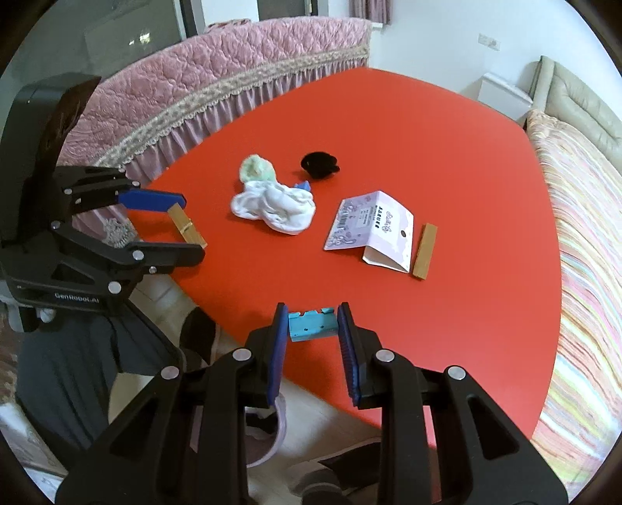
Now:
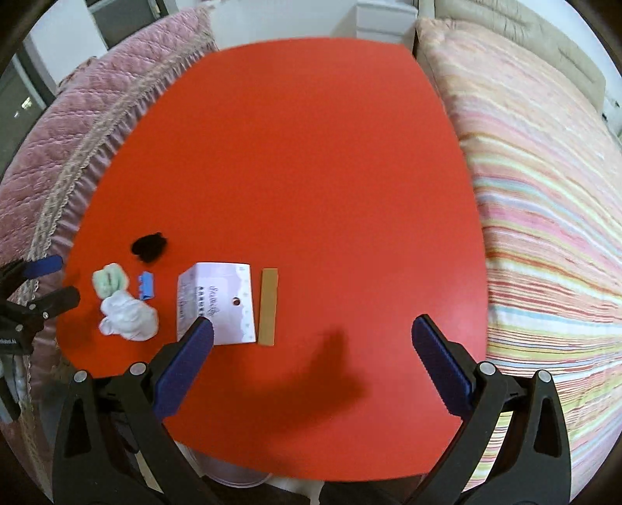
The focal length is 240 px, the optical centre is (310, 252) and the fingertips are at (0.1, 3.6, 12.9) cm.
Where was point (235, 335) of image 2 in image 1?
[397, 257]
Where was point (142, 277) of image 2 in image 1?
[300, 185]
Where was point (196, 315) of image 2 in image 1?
[371, 224]
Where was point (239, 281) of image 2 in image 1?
[406, 222]
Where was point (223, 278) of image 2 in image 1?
[397, 212]
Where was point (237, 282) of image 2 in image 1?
[405, 221]
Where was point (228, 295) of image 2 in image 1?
[399, 225]
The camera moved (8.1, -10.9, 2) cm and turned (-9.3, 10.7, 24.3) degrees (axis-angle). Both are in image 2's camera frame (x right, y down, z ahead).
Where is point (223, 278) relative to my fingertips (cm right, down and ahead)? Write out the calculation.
Same point in image 1: (397, 212)
Lens distortion: small
With the camera's turn undone = (397, 212) rotated by (9.3, -10.7, -24.3) degrees = (321, 150)
Disparity in y = 150 - 278 = -128 px
Pixels from centre = 150 - 252 = -102 px
Depth = (focal length × move down - pixels from centre × move ahead) / disparity = (240 × (-10.9) - (-102) × 2) / (-128) = (-2616 - (-204)) / (-128) = -2412 / (-128) = 18.8 cm
Right of the camera ≈ -7.2 cm
Down from the camera ≈ 2.2 cm
Offset = (right, down, depth) - fingertips = (-7.2, 2.2, 18.8) - (0.1, 3.6, 12.9) = (-7.3, -1.4, 5.9) cm
If I closed now, would that point be between the fingertips? no
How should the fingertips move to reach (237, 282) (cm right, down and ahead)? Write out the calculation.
Same point in image 1: (405, 221)
Lens distortion: small
With the camera's turn undone = (405, 221) rotated by (9.3, -10.7, -24.3) degrees = (332, 156)
Disparity in y = 156 - 282 = -126 px
Pixels from centre = 156 - 252 = -96 px
Depth = (focal length × move down - pixels from centre × move ahead) / disparity = (240 × (-10.9) - (-96) × 2) / (-126) = (-2616 - (-192)) / (-126) = -2424 / (-126) = 19.2 cm
Right of the camera ≈ -6.1 cm
Down from the camera ≈ 2.5 cm
Offset = (right, down, depth) - fingertips = (-6.1, 2.5, 19.2) - (0.1, 3.6, 12.9) = (-6.2, -1.1, 6.3) cm
If I closed now, would that point be between the fingertips? no
